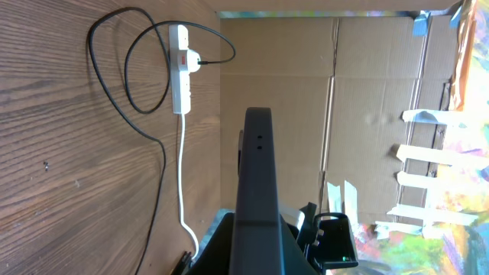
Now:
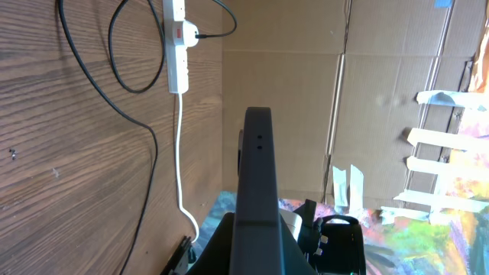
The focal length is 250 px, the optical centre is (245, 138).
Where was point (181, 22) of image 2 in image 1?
[185, 50]
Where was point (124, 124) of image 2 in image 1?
[134, 141]
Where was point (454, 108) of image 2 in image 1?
[437, 125]
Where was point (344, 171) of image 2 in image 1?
[338, 187]
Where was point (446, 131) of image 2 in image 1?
[432, 147]
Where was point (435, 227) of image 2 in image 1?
[428, 241]
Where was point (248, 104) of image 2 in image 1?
hidden
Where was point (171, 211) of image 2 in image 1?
[173, 225]
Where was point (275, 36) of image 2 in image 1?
[269, 61]
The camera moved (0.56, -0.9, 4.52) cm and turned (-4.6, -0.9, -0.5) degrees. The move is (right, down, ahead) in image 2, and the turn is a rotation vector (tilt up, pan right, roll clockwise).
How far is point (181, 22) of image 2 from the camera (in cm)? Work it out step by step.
In image 1: (185, 50)
Lens distortion: small
With the camera's turn undone = (185, 50) rotated by (4.6, 0.9, 0.5) degrees = (188, 27)
Shift in x = 188 - 181 = 7 px, too small to triangulate
Depth by eye ≈ 49.8 cm
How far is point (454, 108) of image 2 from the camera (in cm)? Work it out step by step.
In image 1: (437, 125)
Lens distortion: small
With the camera's turn undone = (437, 125) rotated by (4.6, 0.9, 0.5) degrees = (445, 106)
Shift in x = 445 - 454 = -9 px, too small to triangulate
Depth by eye ≈ 85.8 cm
